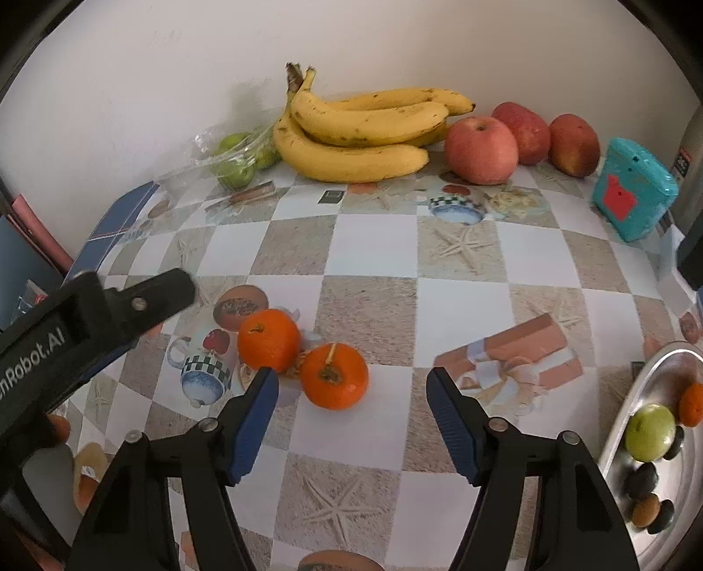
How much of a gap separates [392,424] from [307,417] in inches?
1.98

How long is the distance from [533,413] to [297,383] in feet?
0.484

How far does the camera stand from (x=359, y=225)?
21.8cm

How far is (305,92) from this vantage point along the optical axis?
235 mm

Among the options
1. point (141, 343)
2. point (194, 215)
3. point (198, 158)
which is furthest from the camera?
point (198, 158)

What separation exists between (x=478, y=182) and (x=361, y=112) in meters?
0.127

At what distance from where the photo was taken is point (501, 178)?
0.680 ft

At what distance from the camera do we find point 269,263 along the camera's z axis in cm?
21.5

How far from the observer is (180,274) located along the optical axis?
10.2 centimetres

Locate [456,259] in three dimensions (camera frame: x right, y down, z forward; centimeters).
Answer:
(7.6, -1.9, 18.5)

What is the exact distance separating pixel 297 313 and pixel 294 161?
0.165 meters

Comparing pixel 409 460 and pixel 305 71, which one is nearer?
pixel 409 460

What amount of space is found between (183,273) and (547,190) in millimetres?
314

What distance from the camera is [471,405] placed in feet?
0.261

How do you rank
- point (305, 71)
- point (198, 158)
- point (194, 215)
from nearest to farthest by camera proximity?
point (305, 71), point (194, 215), point (198, 158)

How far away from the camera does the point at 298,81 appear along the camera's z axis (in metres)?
0.238

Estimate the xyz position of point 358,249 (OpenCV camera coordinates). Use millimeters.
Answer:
(6, -28, 204)

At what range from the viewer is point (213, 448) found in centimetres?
6.1

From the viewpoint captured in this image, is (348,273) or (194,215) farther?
(194,215)

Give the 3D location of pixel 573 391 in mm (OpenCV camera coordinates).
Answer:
(141, 64, 117)

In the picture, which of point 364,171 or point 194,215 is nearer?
point 364,171

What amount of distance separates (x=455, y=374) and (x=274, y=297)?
13.6 centimetres

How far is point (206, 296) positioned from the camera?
0.212 metres
